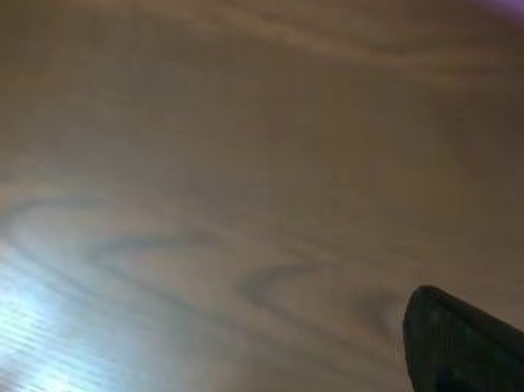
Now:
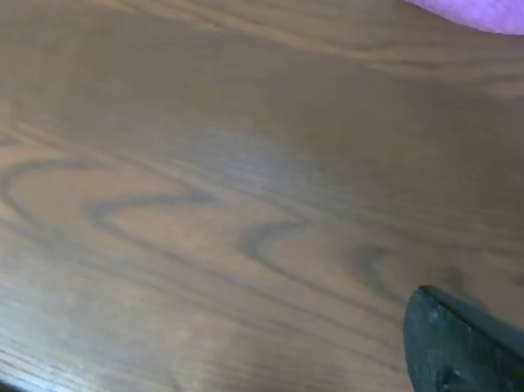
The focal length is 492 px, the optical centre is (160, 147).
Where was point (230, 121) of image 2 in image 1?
[236, 149]
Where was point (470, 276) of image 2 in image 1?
hidden
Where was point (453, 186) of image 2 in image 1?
[481, 225]
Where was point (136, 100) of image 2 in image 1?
[133, 124]
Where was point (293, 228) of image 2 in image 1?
[300, 272]
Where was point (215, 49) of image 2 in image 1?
[220, 57]
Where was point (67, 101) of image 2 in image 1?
[59, 127]
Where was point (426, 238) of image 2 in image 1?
[443, 285]
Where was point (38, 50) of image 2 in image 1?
[24, 64]
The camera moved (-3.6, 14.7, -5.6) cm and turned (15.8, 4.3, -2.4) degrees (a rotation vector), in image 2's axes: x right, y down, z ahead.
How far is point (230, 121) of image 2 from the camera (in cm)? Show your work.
In image 1: (236, 149)
Lens distortion: small
Corrected for the turn = (236, 149) rotated by (-15.8, -4.3, 2.4) degrees = (198, 290)
Shift in y = 290 - 121 = 169 px
Pixels from centre = 290 - 147 = 143 px
Depth = (focal length * move down - pixels from centre * move ahead) / shift = (492 * 14.7 - 143 * (-5.6)) / 169 = (7232.4 - (-800.8)) / 169 = 8033.2 / 169 = 47.5 cm
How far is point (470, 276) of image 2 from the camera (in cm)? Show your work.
In image 1: hidden, so can't triangulate
Estimated depth ~ 40.5 cm
